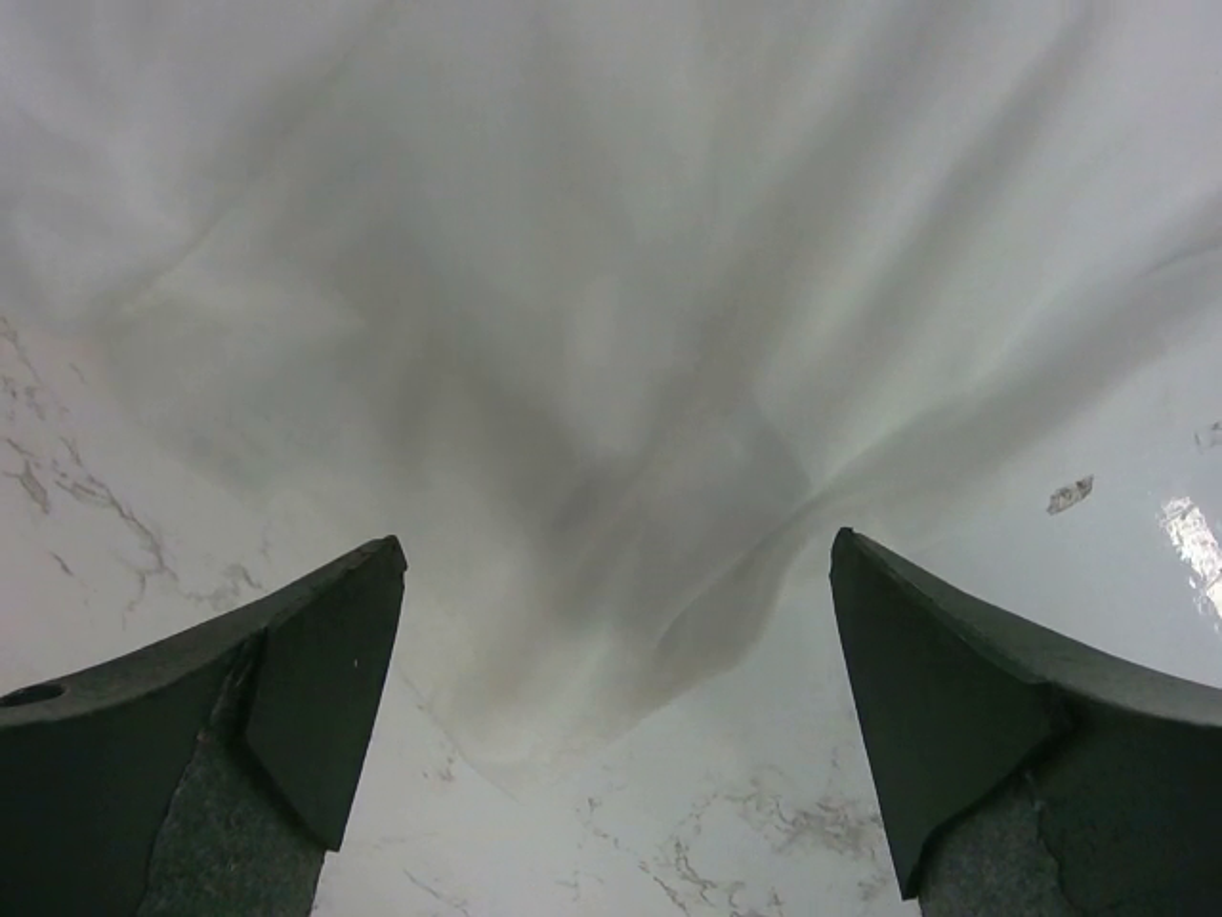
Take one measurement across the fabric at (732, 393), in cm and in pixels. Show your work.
Actual span ~ 21.4 cm
Edge pixels: (121, 393), (1102, 393)
Span in pixels = 1102 - 121 = 981 px
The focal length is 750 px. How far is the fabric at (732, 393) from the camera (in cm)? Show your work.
Distance from the camera = focal length * actual span / span in pixels = 750 * 21.4 / 981 = 16.4 cm
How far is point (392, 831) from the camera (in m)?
0.220
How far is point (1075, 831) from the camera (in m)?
0.069
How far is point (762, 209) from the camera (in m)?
0.143
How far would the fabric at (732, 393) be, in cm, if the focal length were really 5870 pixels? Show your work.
Distance from the camera = focal length * actual span / span in pixels = 5870 * 21.4 / 981 = 128.1 cm
